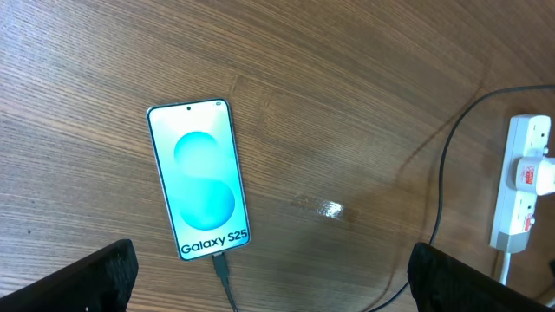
**To touch the power strip and then the phone, should the gripper travel to the left or right?**
left

**With only the camera's flash lighting them and equally reflective surfaces, which should I tell someone will look dimmer, the power strip or the phone?**
the power strip

**Reading the picture like a line of English text, which of the power strip or the phone would you reach first?**
the phone

**If the phone were put where the power strip is and the power strip where the phone is, would the power strip be moving away from the camera?**
no

